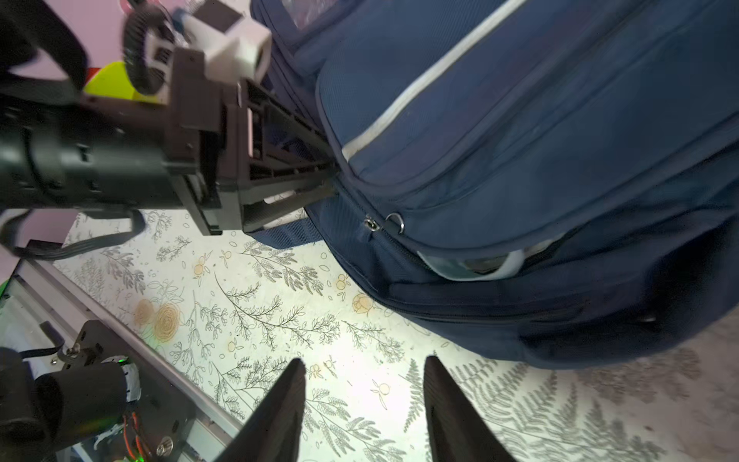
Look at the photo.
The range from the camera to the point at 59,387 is 0.228 meters.
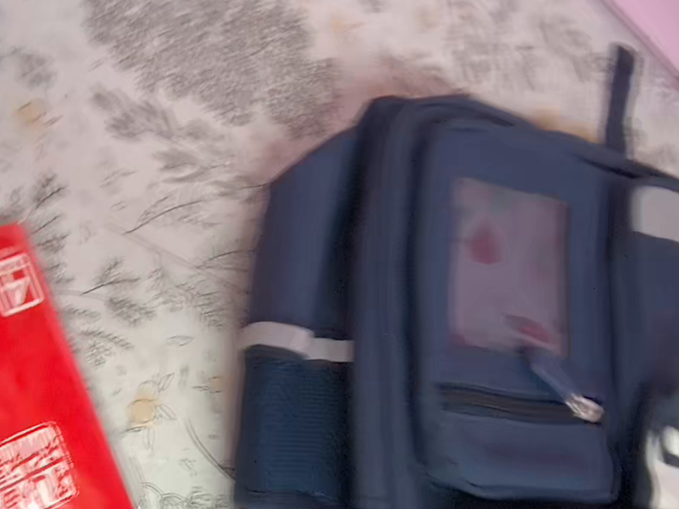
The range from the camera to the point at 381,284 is 0.251 meters.
